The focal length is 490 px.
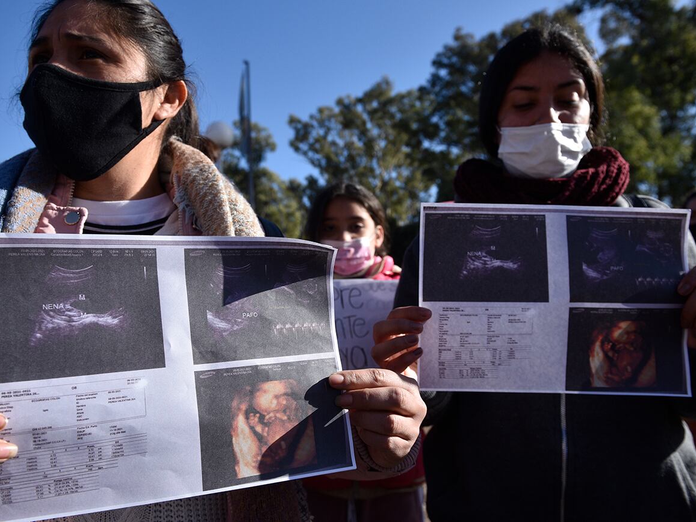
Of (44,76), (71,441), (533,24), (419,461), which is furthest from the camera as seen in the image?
(419,461)

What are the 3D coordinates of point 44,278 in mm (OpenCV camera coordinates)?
(-634, 37, 1011)

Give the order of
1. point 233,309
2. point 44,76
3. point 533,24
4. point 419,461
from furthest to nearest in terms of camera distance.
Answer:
point 419,461, point 533,24, point 44,76, point 233,309

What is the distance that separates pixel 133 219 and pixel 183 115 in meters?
0.57

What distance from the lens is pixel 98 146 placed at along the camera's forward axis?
1411 millimetres

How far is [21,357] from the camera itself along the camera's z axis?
0.97 metres

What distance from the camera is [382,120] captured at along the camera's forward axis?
24831 mm

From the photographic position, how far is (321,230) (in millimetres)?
3548

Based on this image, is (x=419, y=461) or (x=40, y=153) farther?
(x=419, y=461)

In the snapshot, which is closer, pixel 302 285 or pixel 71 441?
pixel 71 441

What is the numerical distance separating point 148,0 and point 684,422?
7.60 ft

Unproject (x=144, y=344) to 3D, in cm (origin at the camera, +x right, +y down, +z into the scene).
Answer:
(-44, 18, 106)

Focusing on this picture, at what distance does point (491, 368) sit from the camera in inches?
57.6

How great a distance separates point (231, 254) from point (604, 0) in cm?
2263

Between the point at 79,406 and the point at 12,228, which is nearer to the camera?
the point at 79,406

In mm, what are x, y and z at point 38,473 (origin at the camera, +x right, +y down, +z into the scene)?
(-612, 421, 959)

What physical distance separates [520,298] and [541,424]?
17.1 inches

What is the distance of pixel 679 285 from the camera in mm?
1484

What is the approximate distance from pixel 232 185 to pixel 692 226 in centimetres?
424

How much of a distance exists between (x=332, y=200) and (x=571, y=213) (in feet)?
7.36

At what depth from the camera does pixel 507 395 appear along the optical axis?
1639 mm

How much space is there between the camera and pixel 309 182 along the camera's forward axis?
1078 inches

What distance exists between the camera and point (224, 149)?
10595 millimetres
